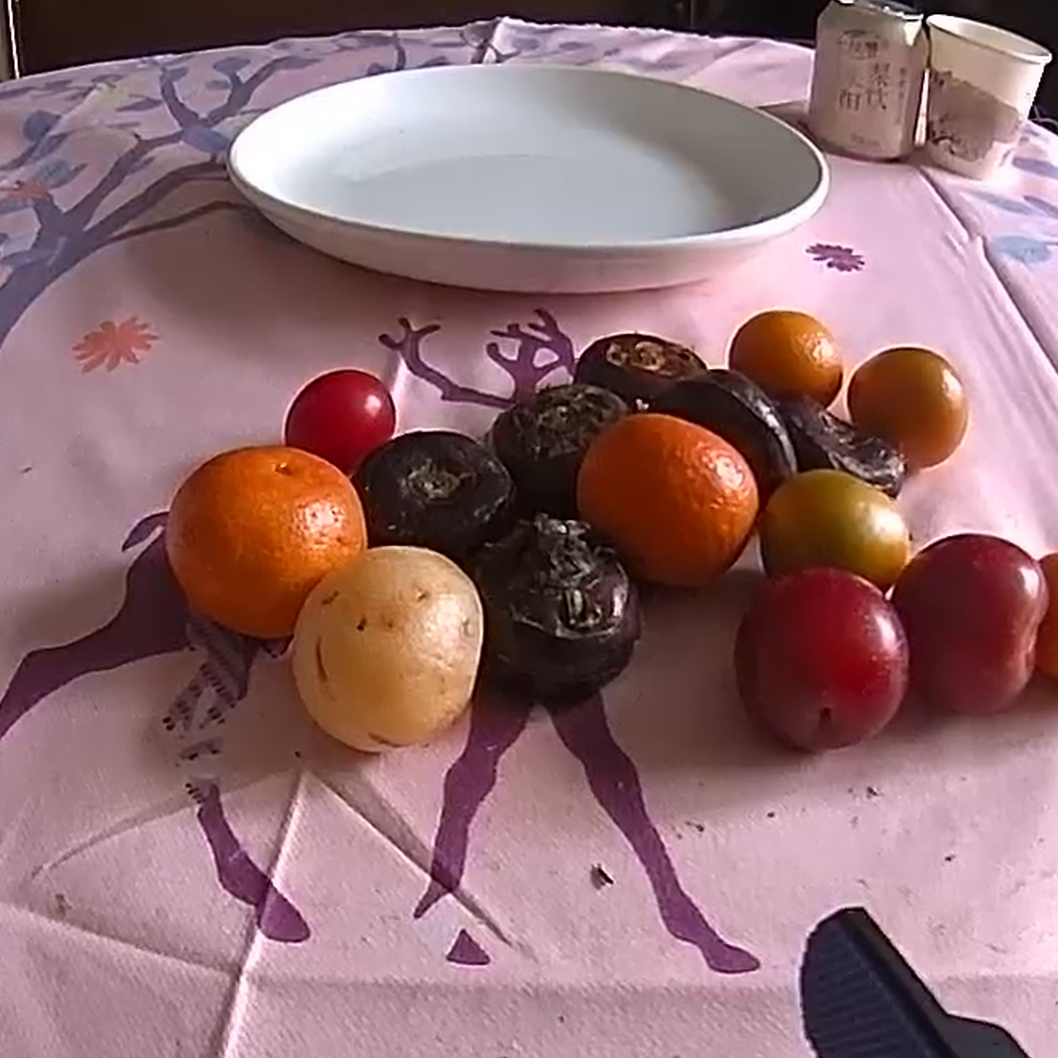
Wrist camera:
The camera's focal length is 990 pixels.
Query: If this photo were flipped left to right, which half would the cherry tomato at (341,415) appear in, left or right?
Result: right
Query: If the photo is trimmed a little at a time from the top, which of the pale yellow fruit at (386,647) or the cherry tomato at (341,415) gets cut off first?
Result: the cherry tomato
